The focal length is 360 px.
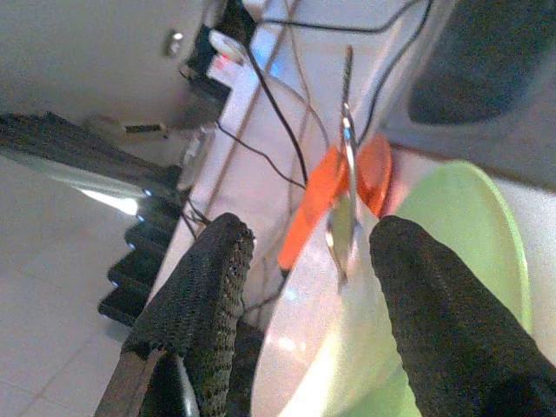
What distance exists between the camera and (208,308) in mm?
69

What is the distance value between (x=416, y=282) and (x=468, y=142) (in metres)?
0.222

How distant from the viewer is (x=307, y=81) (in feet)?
1.889

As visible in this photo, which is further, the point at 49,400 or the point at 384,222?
the point at 49,400

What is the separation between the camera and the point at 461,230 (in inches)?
7.89

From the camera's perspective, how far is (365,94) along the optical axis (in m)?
0.579

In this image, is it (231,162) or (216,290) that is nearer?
(216,290)

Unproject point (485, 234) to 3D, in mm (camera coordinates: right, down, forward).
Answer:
(107, 13, 183)

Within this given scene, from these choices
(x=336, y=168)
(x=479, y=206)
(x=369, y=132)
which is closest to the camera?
(x=479, y=206)

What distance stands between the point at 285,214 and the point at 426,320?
564 millimetres

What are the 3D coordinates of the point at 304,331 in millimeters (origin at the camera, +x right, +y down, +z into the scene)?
(19, 100, 291)

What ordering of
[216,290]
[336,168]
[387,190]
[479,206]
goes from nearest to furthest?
[216,290] → [479,206] → [387,190] → [336,168]

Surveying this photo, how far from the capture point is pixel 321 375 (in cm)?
16.3

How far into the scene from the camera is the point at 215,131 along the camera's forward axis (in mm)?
592

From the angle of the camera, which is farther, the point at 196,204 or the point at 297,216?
the point at 196,204

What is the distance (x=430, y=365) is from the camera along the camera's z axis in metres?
0.068

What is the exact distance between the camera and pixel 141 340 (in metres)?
0.063

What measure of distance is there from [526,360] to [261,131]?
1.878 ft

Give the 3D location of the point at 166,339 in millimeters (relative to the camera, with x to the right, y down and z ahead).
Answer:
(-20, 23, 62)

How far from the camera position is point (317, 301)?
295mm

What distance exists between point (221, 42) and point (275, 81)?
11.0 centimetres

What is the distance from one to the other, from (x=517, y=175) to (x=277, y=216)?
47.6 cm

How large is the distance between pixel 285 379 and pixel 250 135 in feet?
1.409
